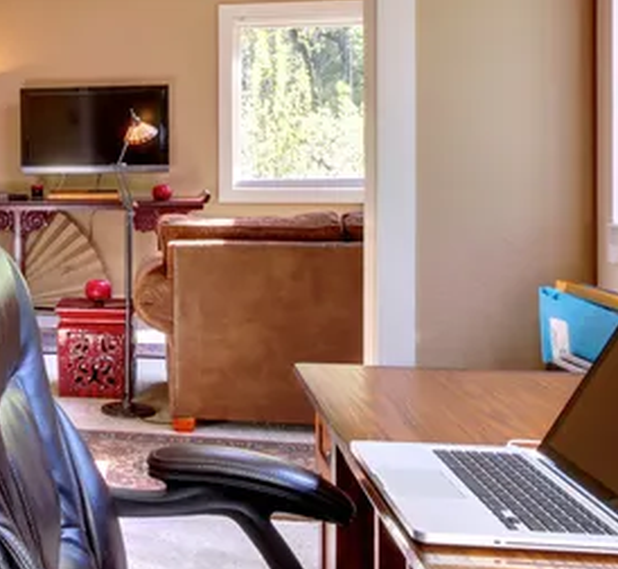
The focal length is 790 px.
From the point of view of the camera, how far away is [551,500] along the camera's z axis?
1.08 metres

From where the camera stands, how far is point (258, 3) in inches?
214

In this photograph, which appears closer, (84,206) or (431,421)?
(431,421)

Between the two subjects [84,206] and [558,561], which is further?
[84,206]

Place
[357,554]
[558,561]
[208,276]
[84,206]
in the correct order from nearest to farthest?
[558,561], [357,554], [208,276], [84,206]

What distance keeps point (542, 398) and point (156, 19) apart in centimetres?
478

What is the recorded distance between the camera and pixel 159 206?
5.31 meters

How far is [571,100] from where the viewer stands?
6.77 feet

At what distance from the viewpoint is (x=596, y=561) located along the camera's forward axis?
0.95m

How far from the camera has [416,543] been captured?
0.97m

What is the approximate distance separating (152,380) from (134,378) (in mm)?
516

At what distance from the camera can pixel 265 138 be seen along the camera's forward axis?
5.61m

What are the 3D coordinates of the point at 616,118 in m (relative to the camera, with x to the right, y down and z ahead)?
(0.77, -0.42, 1.96)

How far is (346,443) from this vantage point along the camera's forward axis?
1.30 metres

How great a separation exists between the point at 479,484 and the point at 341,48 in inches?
188

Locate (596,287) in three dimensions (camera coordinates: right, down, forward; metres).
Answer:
(0.73, 0.00, 2.05)

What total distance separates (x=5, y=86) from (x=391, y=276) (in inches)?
181

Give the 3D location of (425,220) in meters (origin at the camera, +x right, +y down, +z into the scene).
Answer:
(0.31, -0.18, 2.12)

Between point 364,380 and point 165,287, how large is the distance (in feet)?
6.96

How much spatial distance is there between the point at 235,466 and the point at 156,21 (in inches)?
192

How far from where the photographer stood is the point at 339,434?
134cm

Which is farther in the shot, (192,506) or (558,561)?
(192,506)

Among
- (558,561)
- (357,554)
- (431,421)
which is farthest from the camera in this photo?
(357,554)
